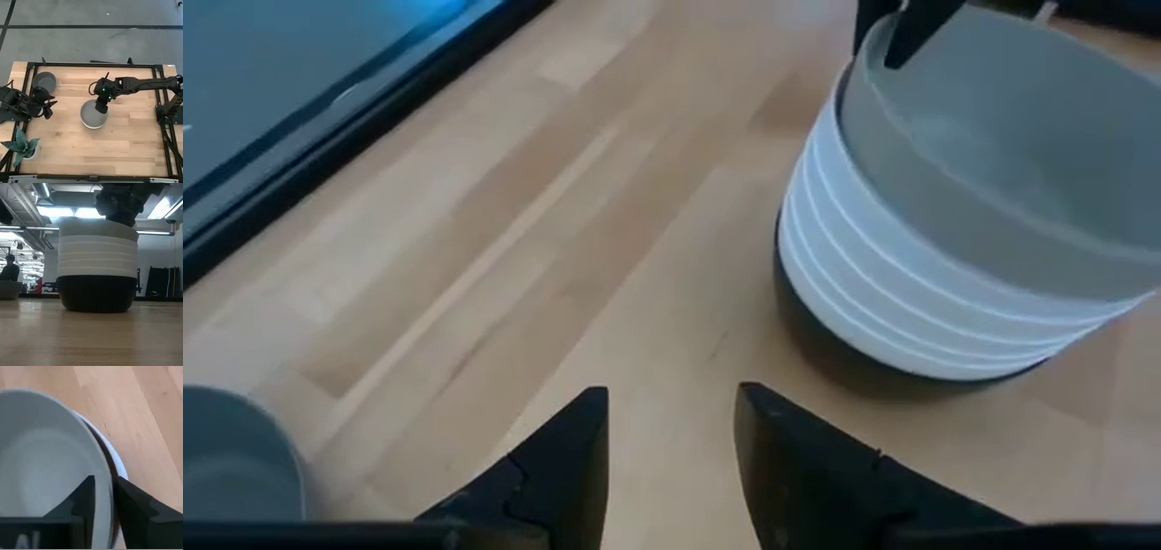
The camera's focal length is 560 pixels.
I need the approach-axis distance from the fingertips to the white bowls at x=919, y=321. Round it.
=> Approx. 14 cm
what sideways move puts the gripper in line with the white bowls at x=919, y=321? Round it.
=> Right 13 cm
